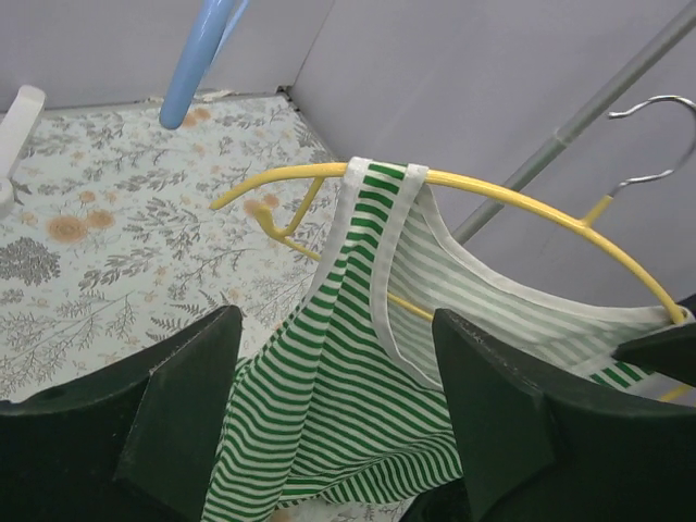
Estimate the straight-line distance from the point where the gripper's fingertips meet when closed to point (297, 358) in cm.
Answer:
13.7

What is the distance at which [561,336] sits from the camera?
0.986ft

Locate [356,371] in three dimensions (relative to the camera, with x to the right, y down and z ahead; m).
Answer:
(0.012, 0.077, 0.309)

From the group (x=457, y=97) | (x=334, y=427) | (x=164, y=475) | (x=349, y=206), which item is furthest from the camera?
(x=457, y=97)

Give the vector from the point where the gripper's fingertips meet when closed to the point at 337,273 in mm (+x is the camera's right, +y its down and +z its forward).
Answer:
(0, -13, 111)

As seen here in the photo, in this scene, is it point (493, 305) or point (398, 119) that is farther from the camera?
point (398, 119)

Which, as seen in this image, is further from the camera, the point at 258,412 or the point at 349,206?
the point at 258,412

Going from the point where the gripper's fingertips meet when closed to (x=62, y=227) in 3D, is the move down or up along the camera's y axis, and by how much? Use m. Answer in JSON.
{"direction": "up", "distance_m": 0.063}

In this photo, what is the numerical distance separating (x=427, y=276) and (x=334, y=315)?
0.220 feet

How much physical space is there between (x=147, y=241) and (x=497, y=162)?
0.555m

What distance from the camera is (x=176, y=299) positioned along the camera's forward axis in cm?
53.3

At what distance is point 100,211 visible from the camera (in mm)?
544

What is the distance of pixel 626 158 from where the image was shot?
592 mm

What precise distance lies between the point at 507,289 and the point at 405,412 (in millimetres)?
120

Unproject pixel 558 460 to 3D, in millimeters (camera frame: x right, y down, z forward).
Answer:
(34, 30, 65)

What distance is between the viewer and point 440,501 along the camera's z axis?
0.551 metres

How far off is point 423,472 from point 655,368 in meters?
0.199

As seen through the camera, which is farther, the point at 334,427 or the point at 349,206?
the point at 334,427

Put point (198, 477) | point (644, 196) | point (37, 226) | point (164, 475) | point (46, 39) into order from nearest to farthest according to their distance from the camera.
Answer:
point (164, 475), point (198, 477), point (37, 226), point (46, 39), point (644, 196)

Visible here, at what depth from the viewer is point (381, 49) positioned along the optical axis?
0.776 metres

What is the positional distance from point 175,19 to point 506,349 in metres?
0.708

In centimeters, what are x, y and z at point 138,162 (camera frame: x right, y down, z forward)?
(-29.1, -14.8, 61.5)

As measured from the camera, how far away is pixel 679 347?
27.9 centimetres

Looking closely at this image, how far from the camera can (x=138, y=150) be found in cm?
62.6

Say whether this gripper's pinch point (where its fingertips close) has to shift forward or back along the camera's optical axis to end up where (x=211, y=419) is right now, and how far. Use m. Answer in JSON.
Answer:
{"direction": "back", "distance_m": 0.030}

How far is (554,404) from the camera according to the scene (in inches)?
2.69

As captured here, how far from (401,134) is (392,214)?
1.983 feet
